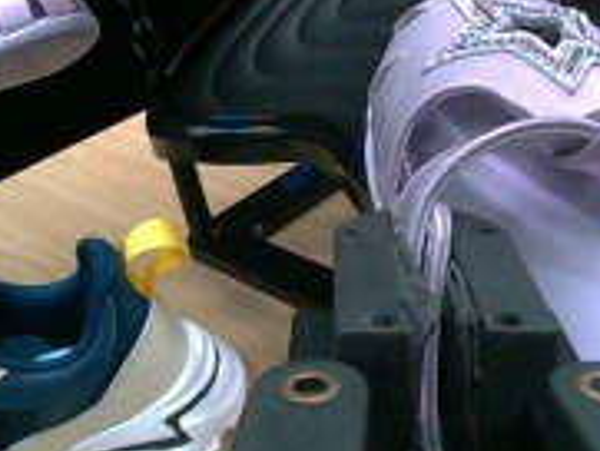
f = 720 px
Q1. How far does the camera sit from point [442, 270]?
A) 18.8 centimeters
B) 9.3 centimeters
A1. B

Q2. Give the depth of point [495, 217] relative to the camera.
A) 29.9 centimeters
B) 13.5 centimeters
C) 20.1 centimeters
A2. B

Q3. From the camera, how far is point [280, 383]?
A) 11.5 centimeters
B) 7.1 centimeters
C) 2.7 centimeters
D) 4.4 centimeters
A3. B

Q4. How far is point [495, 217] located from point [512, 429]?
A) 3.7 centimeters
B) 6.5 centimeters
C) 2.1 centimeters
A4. B

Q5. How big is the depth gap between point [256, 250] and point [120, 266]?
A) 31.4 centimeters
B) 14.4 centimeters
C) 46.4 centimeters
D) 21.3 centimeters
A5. B

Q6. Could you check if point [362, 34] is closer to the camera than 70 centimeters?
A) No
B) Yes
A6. B

